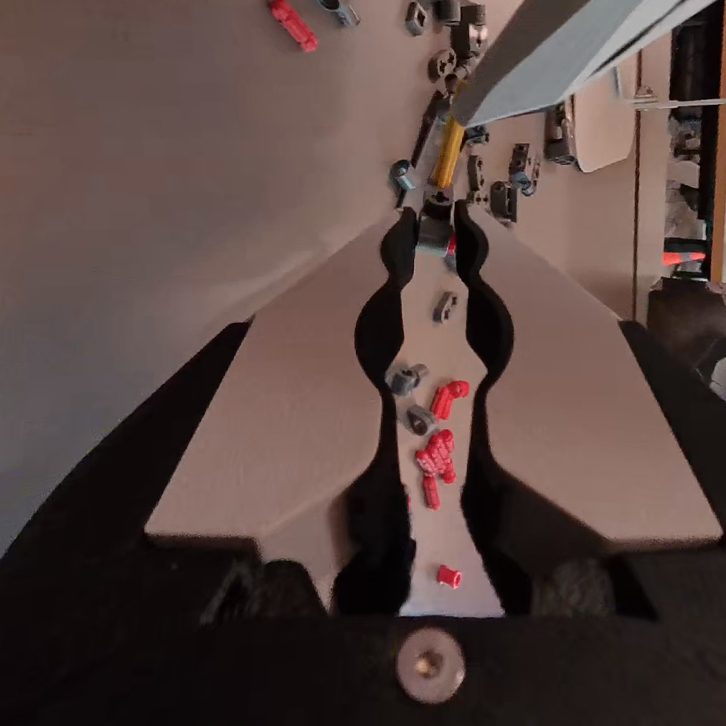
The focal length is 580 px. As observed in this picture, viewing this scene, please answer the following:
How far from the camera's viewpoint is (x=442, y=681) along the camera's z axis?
5.8 centimetres

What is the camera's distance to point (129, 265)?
0.408 feet

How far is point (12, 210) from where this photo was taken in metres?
0.105

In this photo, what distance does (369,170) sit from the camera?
179mm

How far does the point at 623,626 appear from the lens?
54 millimetres

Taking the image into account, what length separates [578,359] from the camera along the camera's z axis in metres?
0.085

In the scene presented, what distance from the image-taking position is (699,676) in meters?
0.051

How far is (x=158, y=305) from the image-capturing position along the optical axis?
0.430 ft
